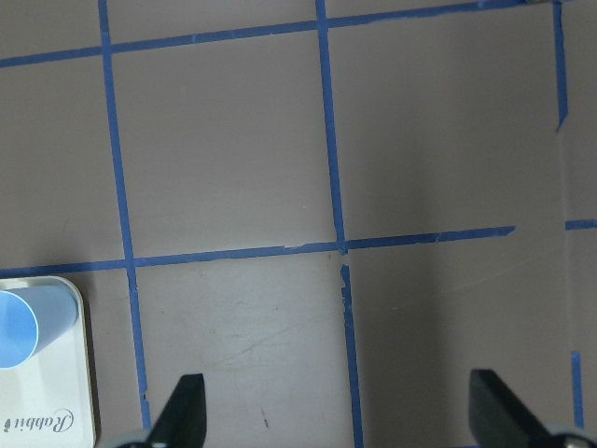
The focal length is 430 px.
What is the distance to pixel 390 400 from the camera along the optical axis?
0.482m

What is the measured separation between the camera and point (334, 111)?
18.41 inches

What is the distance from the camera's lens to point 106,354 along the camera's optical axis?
0.498m

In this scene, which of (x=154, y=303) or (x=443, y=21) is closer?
(x=443, y=21)

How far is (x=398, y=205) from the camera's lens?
0.469 metres

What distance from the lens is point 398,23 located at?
458 millimetres

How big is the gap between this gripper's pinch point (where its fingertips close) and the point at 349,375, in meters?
0.344

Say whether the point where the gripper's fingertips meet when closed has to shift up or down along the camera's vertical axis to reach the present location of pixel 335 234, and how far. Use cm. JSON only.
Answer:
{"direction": "up", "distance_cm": 4.8}

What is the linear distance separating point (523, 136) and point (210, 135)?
336 millimetres

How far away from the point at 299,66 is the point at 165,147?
0.172 meters

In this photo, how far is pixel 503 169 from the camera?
46.1 cm

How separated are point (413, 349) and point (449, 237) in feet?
0.424

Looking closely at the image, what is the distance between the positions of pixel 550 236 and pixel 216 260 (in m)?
0.363

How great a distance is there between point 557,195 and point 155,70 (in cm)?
45.5

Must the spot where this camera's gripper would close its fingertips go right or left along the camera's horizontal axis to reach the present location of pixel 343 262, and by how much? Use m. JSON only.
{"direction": "right", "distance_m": 0.035}

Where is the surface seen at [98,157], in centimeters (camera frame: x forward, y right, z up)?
(48.5, -22.7, 7.7)

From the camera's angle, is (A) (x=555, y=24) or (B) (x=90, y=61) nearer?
(A) (x=555, y=24)

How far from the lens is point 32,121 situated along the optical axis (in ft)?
1.599

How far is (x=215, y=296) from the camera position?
1.598 feet

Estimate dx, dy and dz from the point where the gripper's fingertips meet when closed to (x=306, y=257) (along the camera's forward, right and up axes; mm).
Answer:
(318, -6, 23)

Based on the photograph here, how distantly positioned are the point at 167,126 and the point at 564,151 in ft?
1.406

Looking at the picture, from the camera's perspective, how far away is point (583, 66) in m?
0.450

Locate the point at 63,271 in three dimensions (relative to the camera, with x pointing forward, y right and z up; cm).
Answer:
(49.5, -27.1, -5.2)

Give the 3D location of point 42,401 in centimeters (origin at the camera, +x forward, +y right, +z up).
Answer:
(50.3, -30.2, -20.6)
